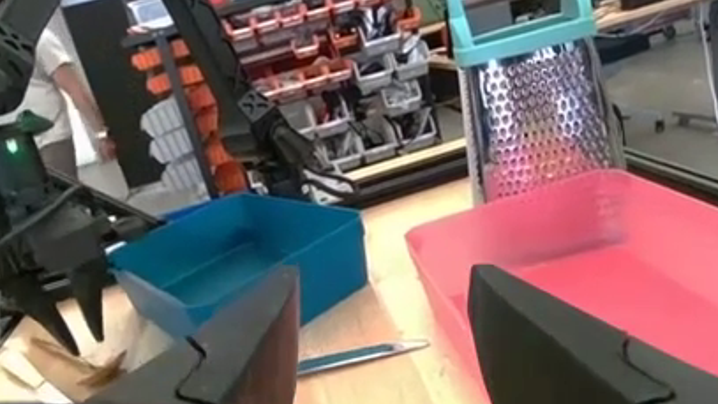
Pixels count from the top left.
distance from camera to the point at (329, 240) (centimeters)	49.5
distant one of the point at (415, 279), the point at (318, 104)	point at (318, 104)
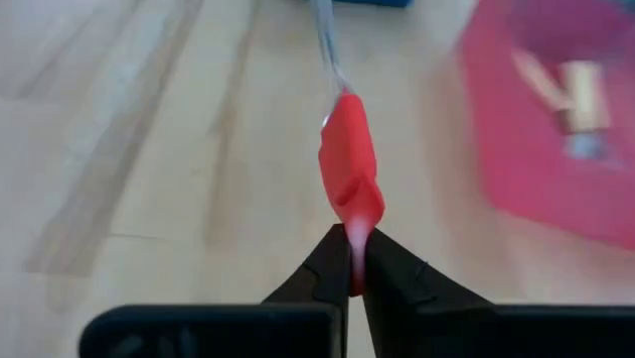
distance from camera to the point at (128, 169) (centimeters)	18.2
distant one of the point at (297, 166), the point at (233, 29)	point at (233, 29)
